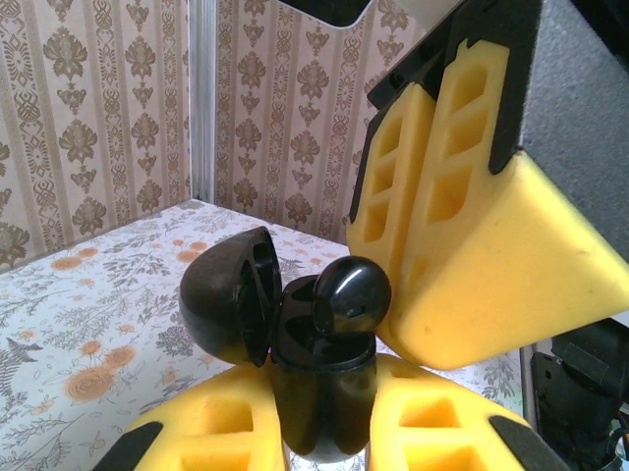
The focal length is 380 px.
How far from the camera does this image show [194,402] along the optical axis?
72mm

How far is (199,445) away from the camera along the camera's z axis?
6.1 cm

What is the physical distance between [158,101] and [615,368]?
2.712ft

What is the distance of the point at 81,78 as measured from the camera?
2.010ft

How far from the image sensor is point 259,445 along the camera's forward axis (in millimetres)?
62

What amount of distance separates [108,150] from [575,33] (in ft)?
2.523

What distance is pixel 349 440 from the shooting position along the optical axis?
8.0 cm

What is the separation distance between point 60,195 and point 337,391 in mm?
718

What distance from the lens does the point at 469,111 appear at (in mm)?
72

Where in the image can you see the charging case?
(320, 393)

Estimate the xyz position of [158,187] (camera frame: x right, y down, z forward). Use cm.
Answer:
(-34.7, -10.5, 83.2)

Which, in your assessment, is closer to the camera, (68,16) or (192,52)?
(68,16)

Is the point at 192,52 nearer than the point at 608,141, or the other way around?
the point at 608,141

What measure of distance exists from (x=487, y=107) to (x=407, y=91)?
0.111 feet

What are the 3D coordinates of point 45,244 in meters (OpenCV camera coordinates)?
(-0.456, 0.015, 0.635)

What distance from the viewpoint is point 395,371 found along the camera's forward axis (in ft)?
0.274

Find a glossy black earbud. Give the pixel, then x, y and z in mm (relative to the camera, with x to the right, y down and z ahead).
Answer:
[351,292], at (6, 10, 68)

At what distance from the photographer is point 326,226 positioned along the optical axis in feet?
2.773

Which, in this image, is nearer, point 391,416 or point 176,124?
point 391,416
